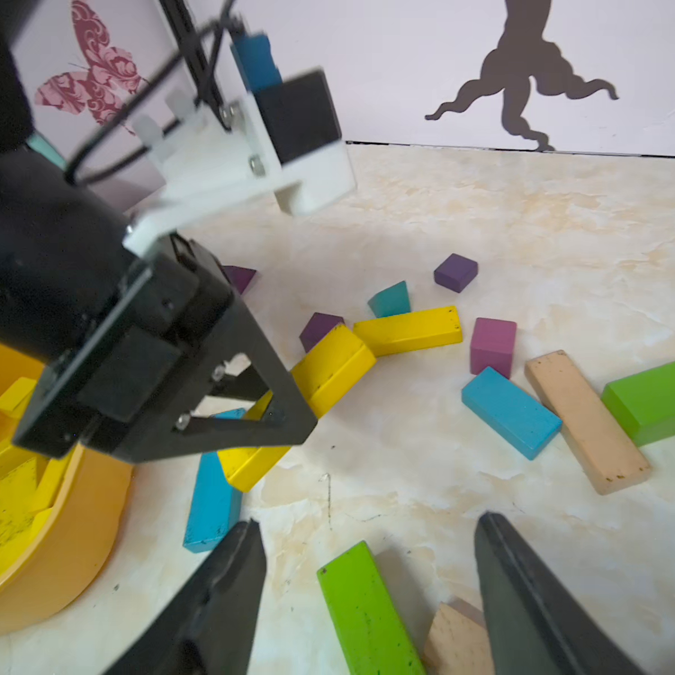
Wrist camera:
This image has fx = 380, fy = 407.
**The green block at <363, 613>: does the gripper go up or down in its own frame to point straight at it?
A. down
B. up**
A

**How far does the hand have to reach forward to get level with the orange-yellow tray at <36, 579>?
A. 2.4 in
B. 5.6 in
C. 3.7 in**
A

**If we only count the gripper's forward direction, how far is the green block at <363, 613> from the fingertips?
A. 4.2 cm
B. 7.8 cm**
A

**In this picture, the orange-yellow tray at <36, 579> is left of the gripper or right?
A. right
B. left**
B

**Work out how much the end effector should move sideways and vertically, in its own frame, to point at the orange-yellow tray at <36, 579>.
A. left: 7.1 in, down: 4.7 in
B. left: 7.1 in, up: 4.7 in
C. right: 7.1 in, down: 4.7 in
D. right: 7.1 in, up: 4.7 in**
A

